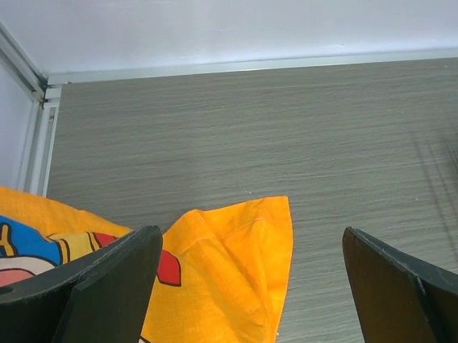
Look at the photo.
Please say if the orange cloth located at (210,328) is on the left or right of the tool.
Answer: left
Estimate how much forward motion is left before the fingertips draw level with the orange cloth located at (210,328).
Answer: 6 millimeters
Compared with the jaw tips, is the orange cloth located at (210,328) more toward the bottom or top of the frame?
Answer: bottom
